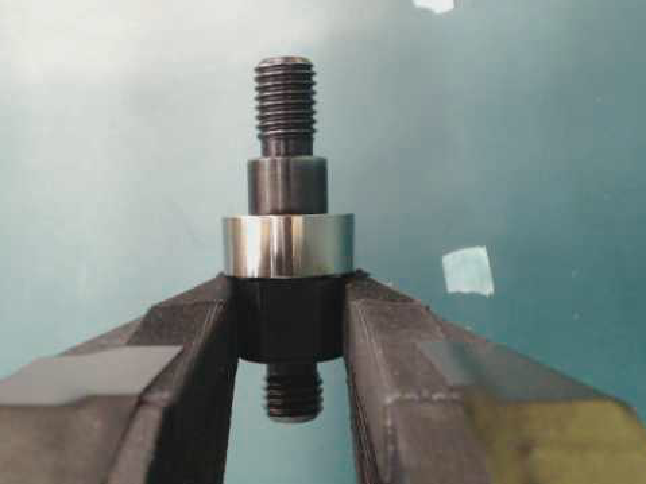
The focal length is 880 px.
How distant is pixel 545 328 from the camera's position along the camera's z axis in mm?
214

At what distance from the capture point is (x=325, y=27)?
0.845 ft

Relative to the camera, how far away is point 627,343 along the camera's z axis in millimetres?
211

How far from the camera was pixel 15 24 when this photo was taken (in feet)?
0.89

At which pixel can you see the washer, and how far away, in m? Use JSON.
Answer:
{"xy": [287, 244], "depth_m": 0.151}

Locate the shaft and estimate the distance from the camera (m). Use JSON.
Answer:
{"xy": [287, 161], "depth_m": 0.154}

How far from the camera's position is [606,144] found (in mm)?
233

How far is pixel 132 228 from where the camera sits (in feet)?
0.78

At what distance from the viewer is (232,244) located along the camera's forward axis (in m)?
0.15

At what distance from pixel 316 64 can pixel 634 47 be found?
8.8cm

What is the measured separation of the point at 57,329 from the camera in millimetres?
229

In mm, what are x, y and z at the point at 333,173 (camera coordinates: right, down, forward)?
(3, -19, 238)

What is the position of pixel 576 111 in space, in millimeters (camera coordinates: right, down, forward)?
(68, -35, 238)

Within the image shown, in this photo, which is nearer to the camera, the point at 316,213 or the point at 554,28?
the point at 316,213

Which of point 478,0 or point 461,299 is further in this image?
point 478,0

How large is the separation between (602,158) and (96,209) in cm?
13.7

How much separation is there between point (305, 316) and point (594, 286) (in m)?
0.10

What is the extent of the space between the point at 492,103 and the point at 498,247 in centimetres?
4.3

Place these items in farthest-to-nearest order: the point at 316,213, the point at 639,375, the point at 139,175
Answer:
the point at 139,175 > the point at 639,375 > the point at 316,213
